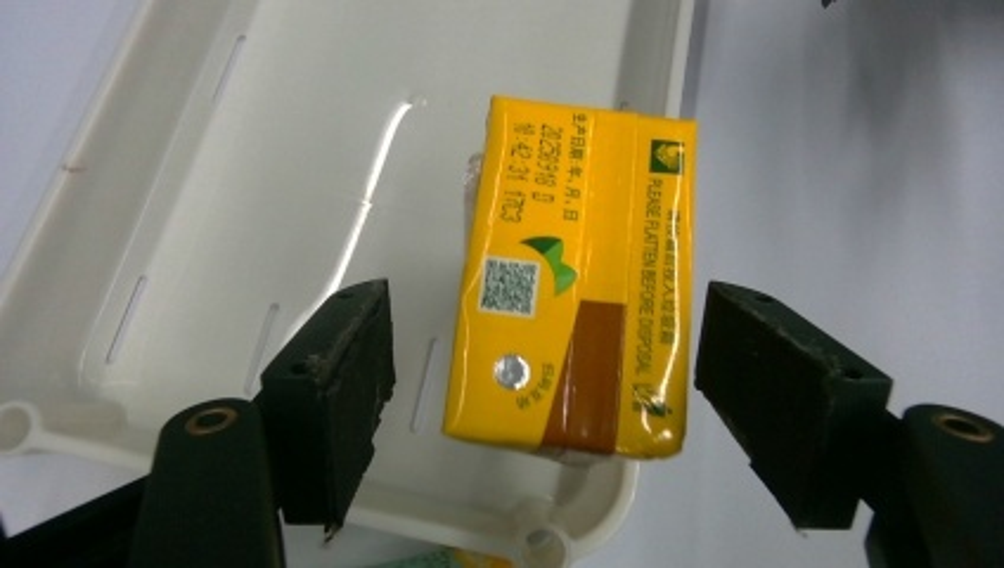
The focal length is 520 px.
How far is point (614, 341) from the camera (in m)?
0.09
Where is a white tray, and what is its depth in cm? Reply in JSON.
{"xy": [228, 207], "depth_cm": 21.0}
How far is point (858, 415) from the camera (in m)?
0.07
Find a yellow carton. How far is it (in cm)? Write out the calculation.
Pixel: (574, 318)
Edge pixels: (561, 448), (601, 112)
Size in the image = sqrt((601 - 561)^2 + (448 - 112)^2) = 338 px
Physical size: about 6.3 cm
Depth = focal length * physical size / size in the image = 520 * 6.3 / 338 = 9.7 cm
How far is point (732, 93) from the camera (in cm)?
22.5
